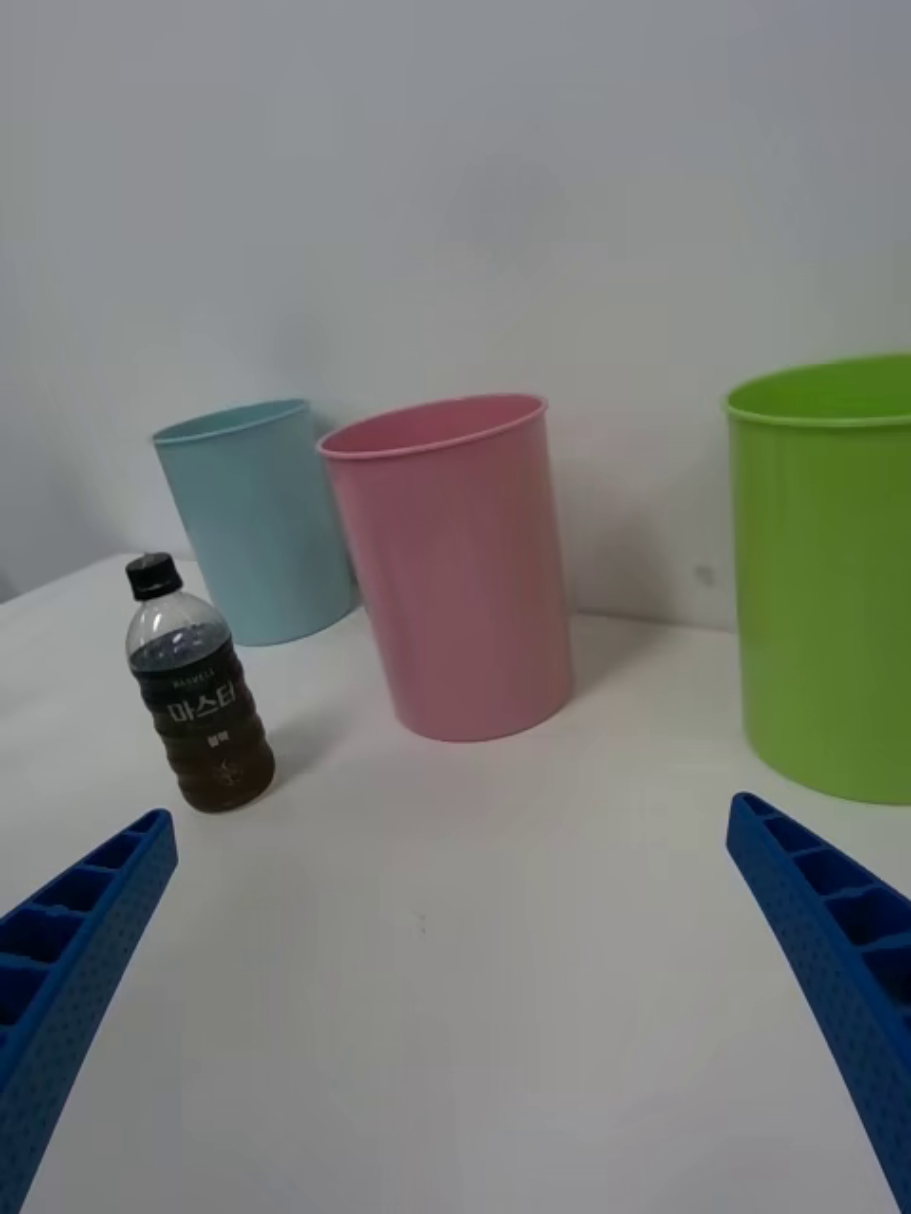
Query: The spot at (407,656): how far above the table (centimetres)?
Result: 7.1
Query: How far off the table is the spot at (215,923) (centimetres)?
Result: 0.0
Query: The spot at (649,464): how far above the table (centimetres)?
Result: 14.1
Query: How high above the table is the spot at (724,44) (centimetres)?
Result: 40.8
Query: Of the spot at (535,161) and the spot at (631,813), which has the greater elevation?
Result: spot at (535,161)
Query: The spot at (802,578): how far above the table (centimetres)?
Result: 13.9
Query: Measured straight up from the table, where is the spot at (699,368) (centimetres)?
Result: 21.5
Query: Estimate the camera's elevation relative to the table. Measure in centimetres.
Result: 31.4
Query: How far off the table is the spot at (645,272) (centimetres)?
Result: 28.6
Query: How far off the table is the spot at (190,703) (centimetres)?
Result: 9.1
